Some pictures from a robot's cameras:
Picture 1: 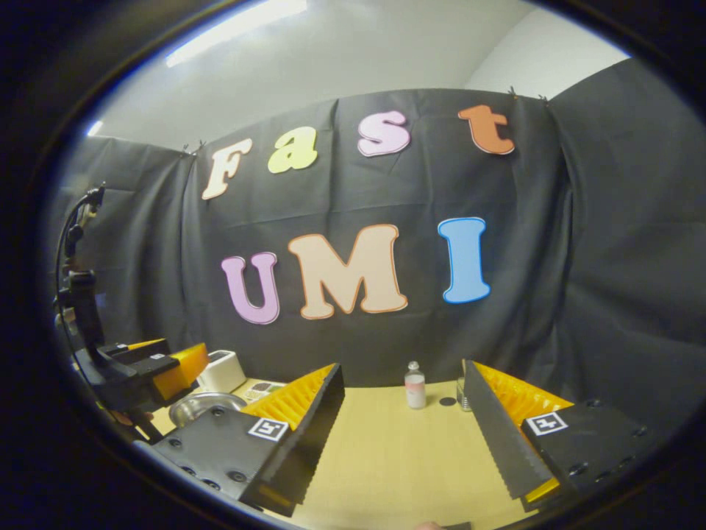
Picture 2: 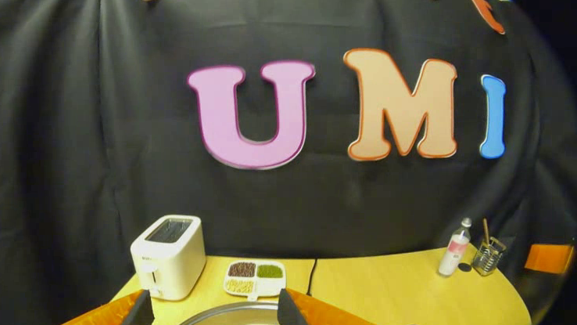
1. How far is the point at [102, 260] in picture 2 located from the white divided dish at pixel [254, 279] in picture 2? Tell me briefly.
The distance is about 49.7 cm.
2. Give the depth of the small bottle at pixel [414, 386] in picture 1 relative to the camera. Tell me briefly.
Its depth is about 56.7 cm.
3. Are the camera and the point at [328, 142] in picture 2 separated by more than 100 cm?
no
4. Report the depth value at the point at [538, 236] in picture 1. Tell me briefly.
58.1 cm.
